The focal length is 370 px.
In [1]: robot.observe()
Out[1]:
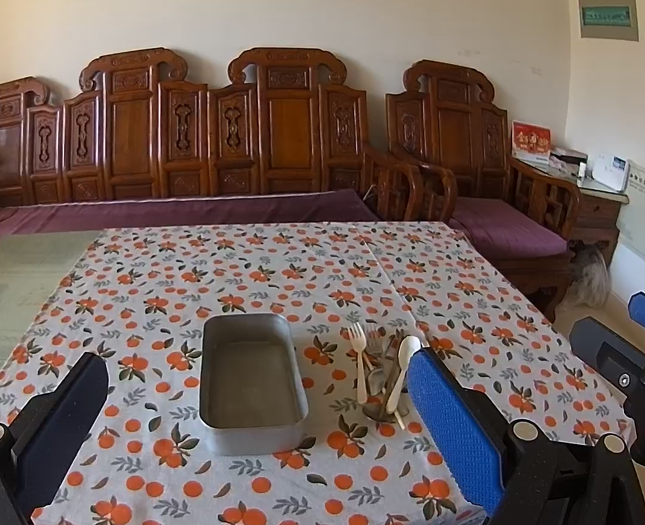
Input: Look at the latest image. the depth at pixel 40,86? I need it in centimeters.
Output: 123.2
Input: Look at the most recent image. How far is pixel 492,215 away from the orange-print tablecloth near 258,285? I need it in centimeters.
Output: 117.8
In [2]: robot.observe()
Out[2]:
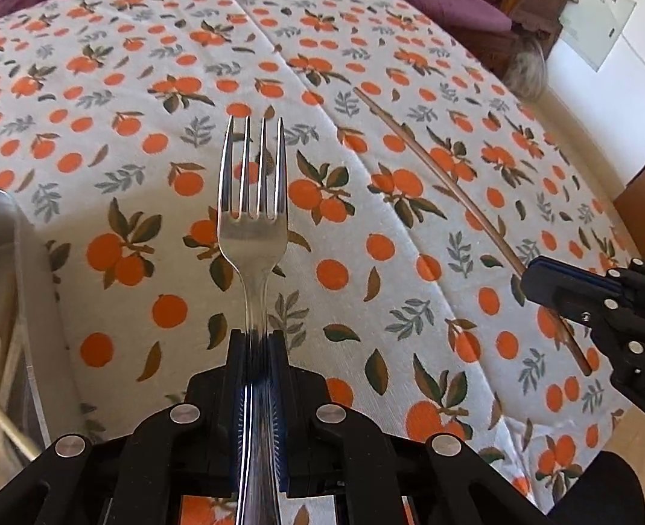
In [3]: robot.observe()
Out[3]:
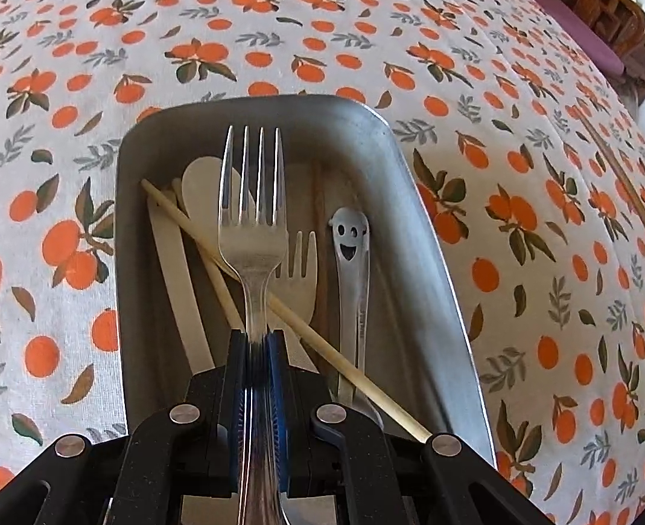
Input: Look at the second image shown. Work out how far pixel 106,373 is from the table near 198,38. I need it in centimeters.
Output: 34.7
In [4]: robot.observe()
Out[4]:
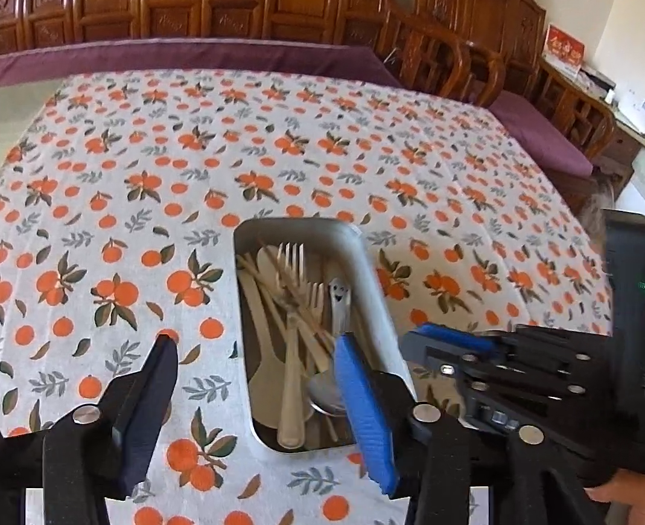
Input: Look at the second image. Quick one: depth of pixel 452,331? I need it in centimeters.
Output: 23.4
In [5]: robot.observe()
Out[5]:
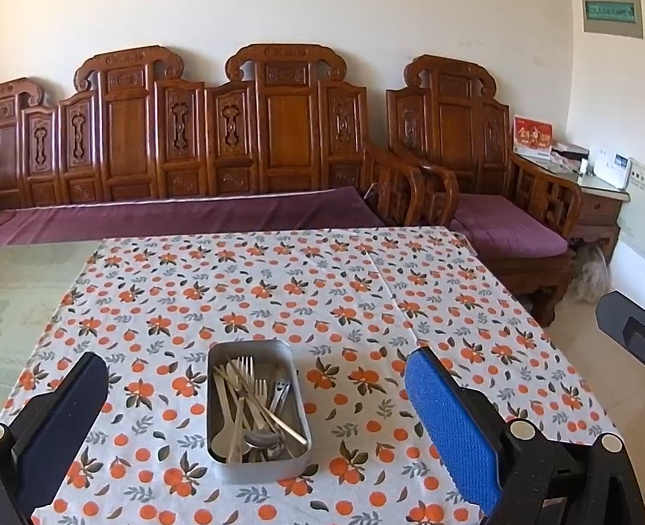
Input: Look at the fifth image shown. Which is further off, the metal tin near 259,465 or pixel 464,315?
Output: pixel 464,315
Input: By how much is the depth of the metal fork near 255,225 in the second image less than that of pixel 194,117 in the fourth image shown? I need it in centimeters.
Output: 37.4
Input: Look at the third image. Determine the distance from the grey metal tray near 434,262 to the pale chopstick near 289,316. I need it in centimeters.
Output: 6.2
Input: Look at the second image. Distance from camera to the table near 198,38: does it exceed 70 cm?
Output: No.
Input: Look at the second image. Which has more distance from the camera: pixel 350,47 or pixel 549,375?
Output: pixel 350,47
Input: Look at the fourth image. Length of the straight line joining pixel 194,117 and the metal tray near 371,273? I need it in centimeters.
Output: 38.5
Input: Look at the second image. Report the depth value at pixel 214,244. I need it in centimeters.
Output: 22.5
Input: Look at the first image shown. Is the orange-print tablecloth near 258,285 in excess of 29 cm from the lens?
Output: Yes.
